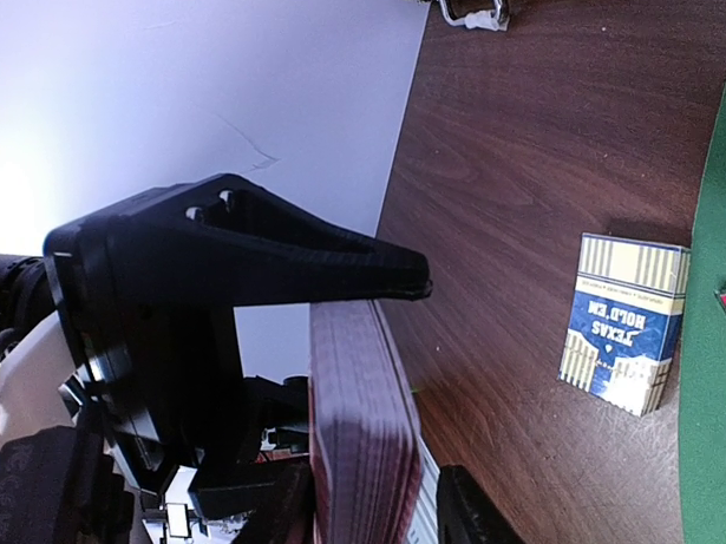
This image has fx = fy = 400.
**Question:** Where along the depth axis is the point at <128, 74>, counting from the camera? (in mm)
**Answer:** 397 millimeters.

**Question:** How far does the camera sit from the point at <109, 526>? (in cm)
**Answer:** 6.4 centimeters.

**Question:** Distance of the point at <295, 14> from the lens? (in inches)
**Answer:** 16.3 inches.

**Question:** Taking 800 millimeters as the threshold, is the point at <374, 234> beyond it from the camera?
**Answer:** No.

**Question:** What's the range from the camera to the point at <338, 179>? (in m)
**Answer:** 0.530 meters.

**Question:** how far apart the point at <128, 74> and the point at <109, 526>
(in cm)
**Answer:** 50.7 centimeters.

